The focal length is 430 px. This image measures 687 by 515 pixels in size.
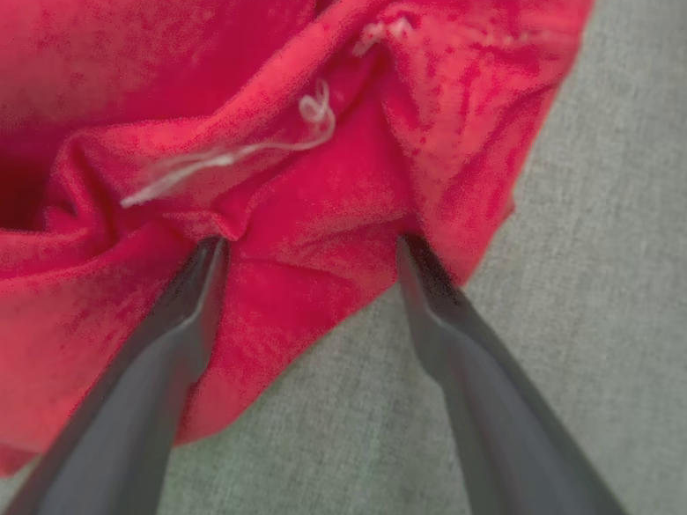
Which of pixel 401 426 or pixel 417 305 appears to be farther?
pixel 401 426

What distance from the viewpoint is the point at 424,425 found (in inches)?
4.35

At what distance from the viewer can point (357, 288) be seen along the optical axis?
4.26 inches

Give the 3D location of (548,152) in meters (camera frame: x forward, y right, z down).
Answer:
(0.117, 0.053, -0.028)

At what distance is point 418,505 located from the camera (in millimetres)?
110

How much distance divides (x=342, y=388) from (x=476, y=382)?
0.045 m

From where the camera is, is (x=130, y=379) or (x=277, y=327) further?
(x=277, y=327)

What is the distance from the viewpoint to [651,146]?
0.121m

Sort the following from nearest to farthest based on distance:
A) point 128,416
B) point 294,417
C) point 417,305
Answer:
point 128,416, point 417,305, point 294,417

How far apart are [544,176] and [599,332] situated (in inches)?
1.65

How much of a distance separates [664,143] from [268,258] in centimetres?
11.1

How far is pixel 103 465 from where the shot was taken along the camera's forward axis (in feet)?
0.184

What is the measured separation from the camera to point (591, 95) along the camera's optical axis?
11.9 cm

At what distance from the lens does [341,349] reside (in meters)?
0.109

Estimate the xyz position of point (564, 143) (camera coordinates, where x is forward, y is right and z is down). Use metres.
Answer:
(0.118, 0.058, -0.030)

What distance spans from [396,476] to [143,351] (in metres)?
0.072

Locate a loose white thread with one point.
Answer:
(243, 150)

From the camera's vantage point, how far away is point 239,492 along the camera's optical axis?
0.345 ft
